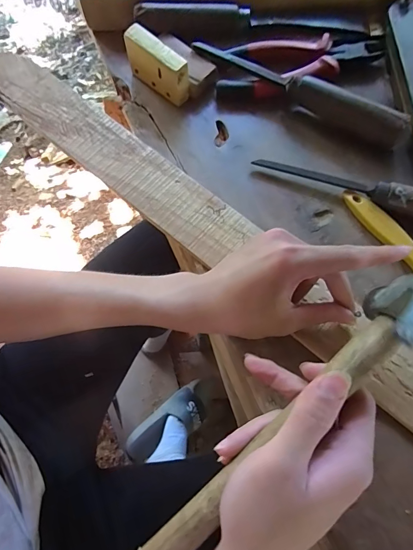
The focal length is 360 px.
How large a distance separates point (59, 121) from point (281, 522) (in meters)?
0.424

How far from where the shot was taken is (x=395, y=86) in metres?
0.427

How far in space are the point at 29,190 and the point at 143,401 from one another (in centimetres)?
103.1

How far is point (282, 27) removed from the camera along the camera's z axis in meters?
0.443

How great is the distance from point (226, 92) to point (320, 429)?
369 millimetres

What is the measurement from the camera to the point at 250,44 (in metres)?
0.434

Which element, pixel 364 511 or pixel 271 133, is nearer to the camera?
pixel 364 511

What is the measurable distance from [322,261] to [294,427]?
0.116m

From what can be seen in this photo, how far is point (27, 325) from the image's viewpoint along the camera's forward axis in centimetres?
32.3

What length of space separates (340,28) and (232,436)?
46.1cm

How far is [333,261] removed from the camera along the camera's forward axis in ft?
0.846

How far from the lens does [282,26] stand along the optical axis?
443 mm

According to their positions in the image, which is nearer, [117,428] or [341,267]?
[341,267]

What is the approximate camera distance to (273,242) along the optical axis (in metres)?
0.270

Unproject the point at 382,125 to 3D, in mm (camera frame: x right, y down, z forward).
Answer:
(170, -143, 378)

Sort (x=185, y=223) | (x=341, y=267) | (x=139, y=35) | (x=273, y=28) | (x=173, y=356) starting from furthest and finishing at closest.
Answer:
(x=173, y=356), (x=273, y=28), (x=139, y=35), (x=185, y=223), (x=341, y=267)

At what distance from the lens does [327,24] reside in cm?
44.5

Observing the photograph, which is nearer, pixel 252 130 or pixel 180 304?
pixel 180 304

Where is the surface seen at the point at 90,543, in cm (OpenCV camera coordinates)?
(-14.7, 34.0, 40.7)

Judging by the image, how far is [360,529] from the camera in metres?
0.262

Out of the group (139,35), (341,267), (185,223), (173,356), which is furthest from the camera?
(173,356)

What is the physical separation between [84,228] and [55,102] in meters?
0.917

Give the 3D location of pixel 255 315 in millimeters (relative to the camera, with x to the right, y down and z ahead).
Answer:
(37, 32, 277)
